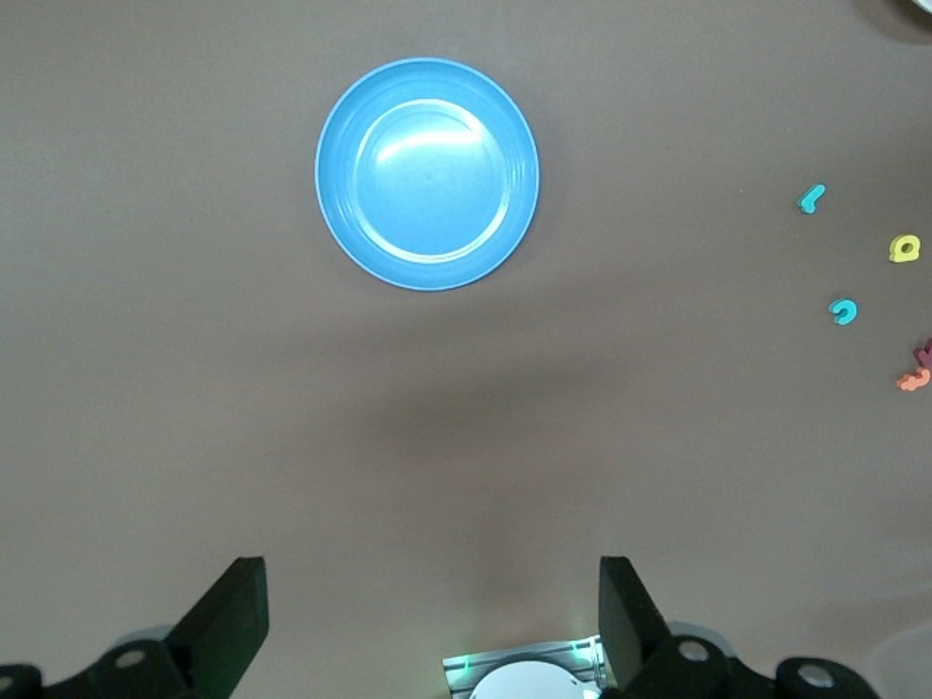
Centering the claw on the blue plate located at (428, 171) means moving it 1.1 inches left and 7.8 inches up.
The fingertips would come level with the blue plate after a forward move of 14.5 inches.
